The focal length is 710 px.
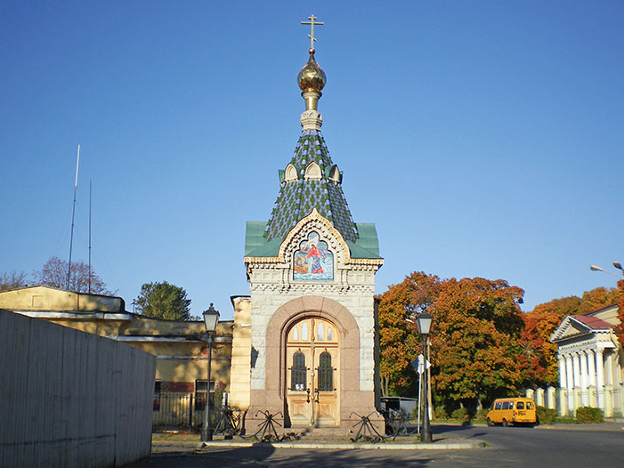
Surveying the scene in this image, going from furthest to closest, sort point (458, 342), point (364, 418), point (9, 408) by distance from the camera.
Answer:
point (458, 342) > point (364, 418) > point (9, 408)

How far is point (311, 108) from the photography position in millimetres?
29001

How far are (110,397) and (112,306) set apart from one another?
17280 millimetres

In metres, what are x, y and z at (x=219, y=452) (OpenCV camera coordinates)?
(-2.31, 5.45, 17.53)

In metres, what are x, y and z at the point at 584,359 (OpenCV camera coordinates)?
(21.70, 10.04, 56.16)

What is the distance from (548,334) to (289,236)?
170ft

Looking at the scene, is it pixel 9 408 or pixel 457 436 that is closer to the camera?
pixel 9 408

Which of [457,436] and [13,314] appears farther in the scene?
[457,436]

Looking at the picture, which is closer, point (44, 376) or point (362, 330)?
point (44, 376)

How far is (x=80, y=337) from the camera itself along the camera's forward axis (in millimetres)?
11516

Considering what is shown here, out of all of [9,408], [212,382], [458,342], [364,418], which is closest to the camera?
[9,408]

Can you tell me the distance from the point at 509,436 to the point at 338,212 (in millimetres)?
11328

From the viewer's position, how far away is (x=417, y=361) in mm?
24178

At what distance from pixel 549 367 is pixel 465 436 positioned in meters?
45.3

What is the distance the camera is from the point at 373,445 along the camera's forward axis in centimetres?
1990

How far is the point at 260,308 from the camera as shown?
24566mm

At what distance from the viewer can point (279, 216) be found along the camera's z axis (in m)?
26.6

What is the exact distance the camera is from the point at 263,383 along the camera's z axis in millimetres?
23991

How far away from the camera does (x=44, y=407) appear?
403 inches

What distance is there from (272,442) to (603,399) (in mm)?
32620

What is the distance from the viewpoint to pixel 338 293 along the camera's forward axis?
24.7 m

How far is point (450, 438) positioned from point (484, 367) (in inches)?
1017

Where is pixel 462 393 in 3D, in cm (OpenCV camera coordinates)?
(1042, 1107, 4879)
